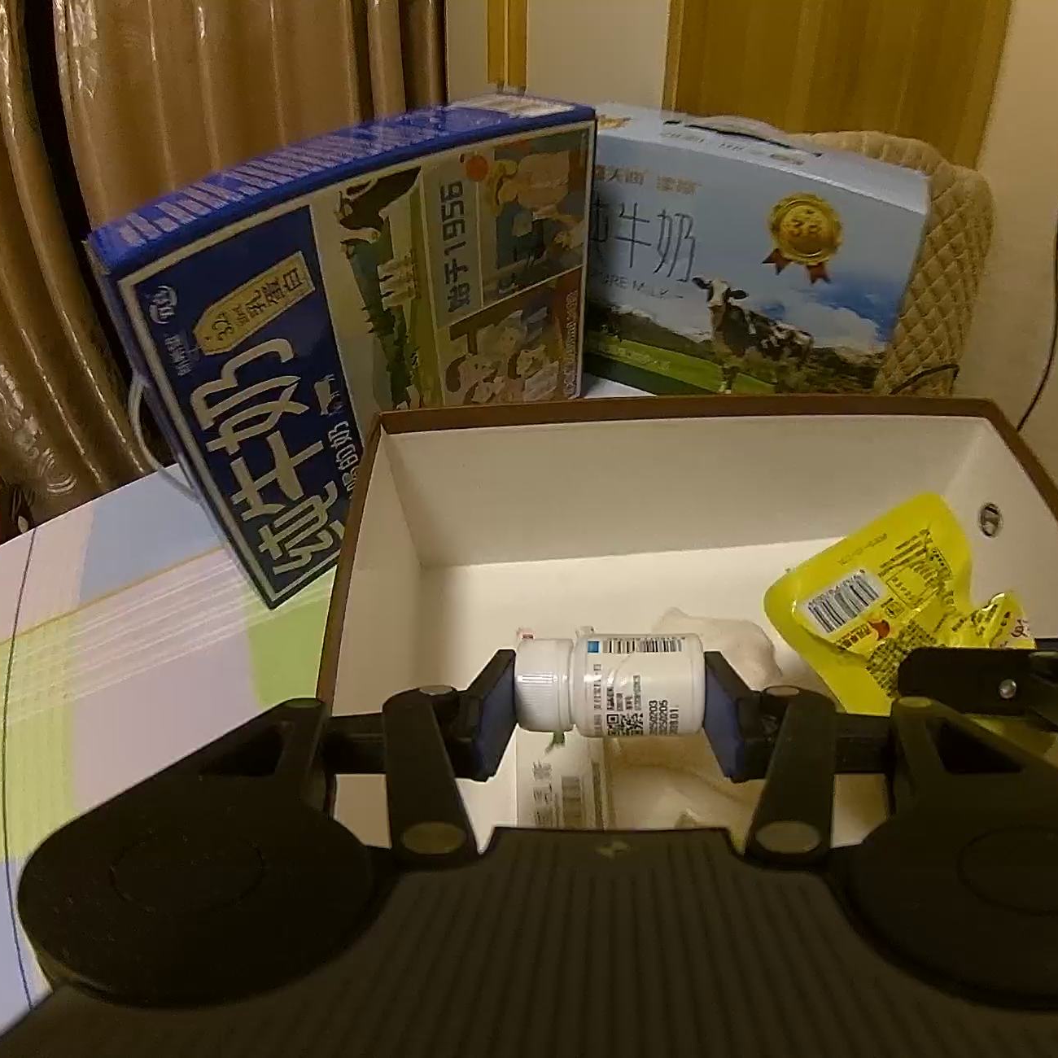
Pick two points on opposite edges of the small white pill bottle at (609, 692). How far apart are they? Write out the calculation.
True span ≈ 2.5 cm
Edges: (609, 635), (609, 736)
Span in the image = 736 - 635 = 101 px
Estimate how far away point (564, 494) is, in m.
0.319
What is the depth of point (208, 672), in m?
0.289
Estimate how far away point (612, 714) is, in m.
0.137
